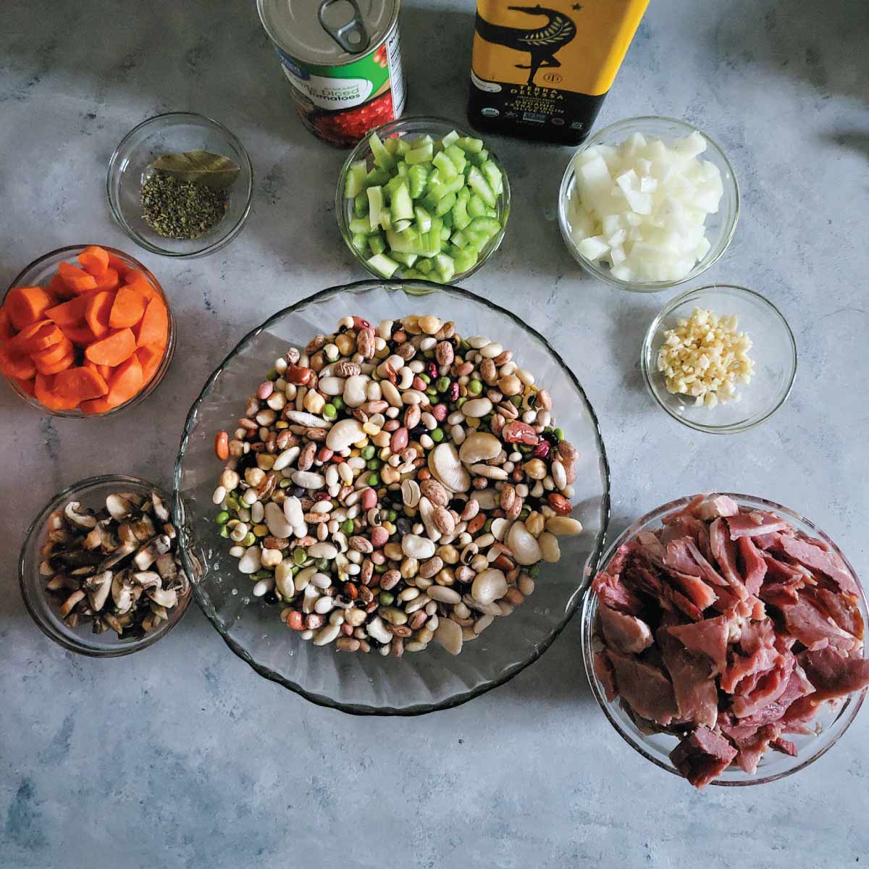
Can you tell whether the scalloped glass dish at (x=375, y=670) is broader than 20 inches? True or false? False
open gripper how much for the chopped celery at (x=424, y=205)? 3.7 inches
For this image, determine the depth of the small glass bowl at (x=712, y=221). 28.4 inches
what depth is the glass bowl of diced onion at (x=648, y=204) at 26.8 inches
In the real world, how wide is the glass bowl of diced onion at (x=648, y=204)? 4.3 inches
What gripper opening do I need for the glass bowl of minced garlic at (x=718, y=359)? 3.8 inches
